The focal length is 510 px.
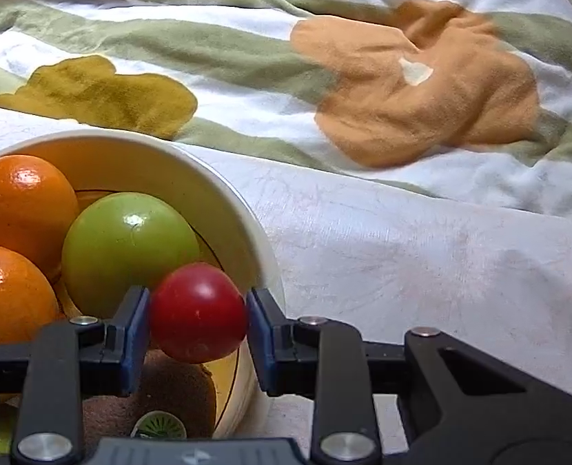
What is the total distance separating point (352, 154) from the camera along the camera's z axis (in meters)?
0.484

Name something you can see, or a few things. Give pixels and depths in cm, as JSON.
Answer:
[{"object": "red fruit", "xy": [199, 313], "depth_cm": 13.2}]

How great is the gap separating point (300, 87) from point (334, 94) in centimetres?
3.6

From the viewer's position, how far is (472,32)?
544 millimetres

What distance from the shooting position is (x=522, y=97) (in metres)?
0.490

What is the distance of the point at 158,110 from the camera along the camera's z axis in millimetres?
524

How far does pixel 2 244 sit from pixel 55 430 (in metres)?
0.156

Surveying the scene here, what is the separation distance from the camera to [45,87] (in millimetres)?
577

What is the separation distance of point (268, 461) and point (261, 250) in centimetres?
14.1

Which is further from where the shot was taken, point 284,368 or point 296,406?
point 296,406

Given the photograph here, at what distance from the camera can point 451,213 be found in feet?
0.827

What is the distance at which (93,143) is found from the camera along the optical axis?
0.232 m

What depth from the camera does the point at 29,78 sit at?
1.934 ft

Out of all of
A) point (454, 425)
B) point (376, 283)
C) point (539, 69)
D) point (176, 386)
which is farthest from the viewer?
point (539, 69)

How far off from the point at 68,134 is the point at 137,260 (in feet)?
0.308

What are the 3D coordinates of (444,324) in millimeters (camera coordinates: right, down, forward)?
(70, 41, 215)

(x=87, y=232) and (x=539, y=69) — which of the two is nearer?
(x=87, y=232)

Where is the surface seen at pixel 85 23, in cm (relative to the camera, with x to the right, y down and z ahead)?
(-27.5, -29.2, 63.7)
